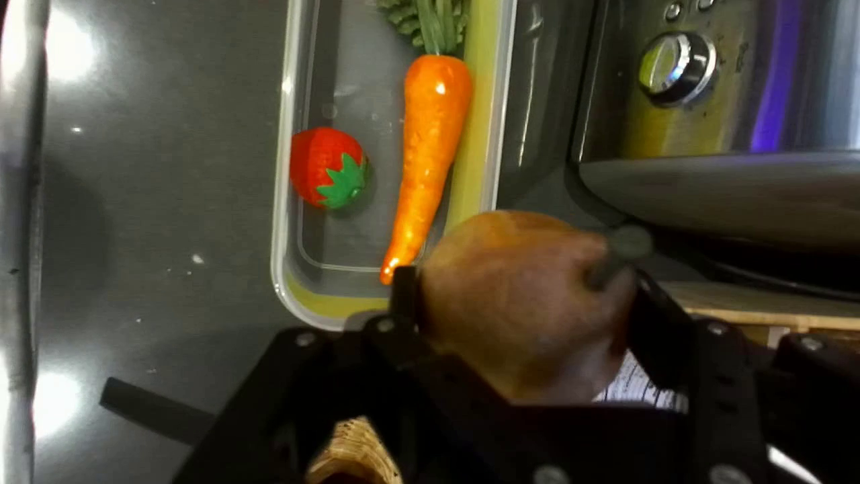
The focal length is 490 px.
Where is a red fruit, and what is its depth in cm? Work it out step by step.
Location: (315, 158)
Edges: (329, 128), (329, 210)
Apparent span = 210 - 128 = 82 px
Actual span: about 4.4 cm
Distance = focal length * actual span / apparent span = 490 * 4.4 / 82 = 26.3 cm
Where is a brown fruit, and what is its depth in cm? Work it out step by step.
Location: (520, 336)
Edges: (421, 290), (627, 325)
Apparent span = sqrt((627 - 421)^2 + (325 - 290)^2) = 209 px
Actual span: about 5.7 cm
Distance = focal length * actual span / apparent span = 490 * 5.7 / 209 = 13.4 cm
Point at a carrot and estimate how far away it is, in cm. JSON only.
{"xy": [431, 127], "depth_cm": 28.0}
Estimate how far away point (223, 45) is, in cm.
27.9
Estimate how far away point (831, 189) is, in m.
0.218
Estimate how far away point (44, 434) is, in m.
0.269
